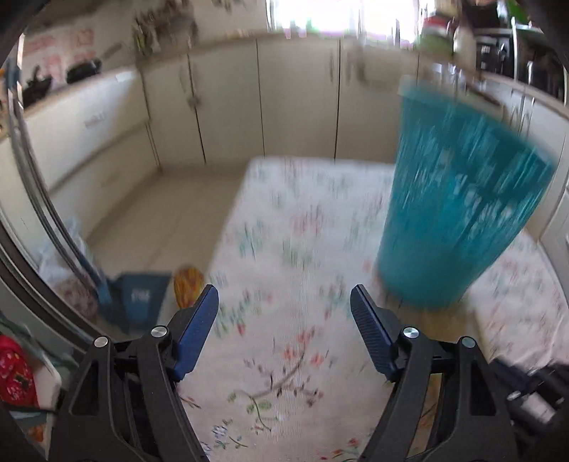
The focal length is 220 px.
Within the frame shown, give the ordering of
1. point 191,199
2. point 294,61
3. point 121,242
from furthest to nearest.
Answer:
1. point 191,199
2. point 121,242
3. point 294,61

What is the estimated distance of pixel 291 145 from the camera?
104.5 cm

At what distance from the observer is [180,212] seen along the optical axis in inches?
38.40

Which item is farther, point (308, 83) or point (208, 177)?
point (208, 177)

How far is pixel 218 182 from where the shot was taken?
1158mm

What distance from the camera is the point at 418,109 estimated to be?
0.09 metres

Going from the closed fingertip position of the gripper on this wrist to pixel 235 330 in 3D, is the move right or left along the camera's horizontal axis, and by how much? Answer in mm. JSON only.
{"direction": "left", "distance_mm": 35}

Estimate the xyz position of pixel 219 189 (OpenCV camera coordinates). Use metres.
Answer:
(-0.336, -0.217, 1.105)

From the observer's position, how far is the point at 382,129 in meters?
0.88

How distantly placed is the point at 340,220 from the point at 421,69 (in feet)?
3.21

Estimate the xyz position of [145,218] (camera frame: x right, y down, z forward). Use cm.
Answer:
(-70.5, -6.5, 95.4)

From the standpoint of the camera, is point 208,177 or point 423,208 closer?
point 423,208

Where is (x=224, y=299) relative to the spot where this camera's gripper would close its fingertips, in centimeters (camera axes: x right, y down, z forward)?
(-4.8, 2.1, 3.7)

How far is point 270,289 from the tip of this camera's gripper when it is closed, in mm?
49

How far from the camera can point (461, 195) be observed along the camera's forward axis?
0.08m

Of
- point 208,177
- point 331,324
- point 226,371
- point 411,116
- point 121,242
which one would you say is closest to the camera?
point 411,116

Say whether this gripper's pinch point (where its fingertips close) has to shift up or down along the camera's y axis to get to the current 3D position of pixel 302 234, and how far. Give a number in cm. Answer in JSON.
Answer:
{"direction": "up", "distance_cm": 3.1}

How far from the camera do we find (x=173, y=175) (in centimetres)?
126.8

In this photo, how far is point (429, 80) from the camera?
581mm

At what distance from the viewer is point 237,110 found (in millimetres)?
951

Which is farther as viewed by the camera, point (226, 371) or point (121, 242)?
point (121, 242)

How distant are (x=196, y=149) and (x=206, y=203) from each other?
380 mm

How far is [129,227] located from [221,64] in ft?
3.02

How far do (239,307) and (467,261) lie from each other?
16.9 centimetres

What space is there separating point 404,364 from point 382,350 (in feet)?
0.05

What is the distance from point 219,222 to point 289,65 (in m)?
0.77

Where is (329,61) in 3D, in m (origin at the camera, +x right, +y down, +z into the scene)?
(0.200, -0.739, 0.725)
